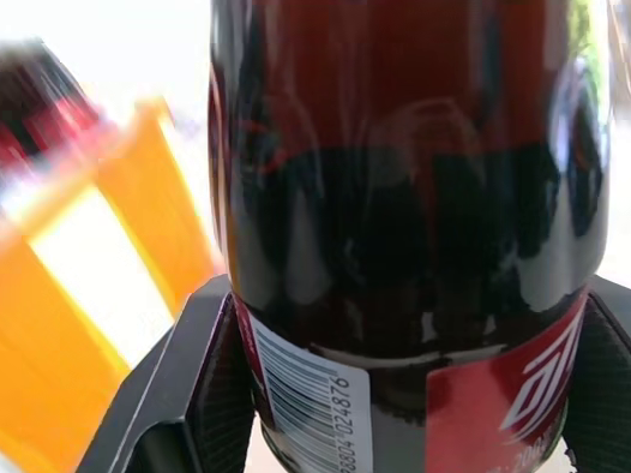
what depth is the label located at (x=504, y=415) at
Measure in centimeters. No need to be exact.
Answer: 6
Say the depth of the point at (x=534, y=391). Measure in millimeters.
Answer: 57
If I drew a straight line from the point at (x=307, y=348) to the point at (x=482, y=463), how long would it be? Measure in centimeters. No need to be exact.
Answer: 3
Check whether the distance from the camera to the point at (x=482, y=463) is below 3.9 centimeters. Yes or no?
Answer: no
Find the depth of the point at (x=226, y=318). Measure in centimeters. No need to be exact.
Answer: 7
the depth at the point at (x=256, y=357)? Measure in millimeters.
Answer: 61
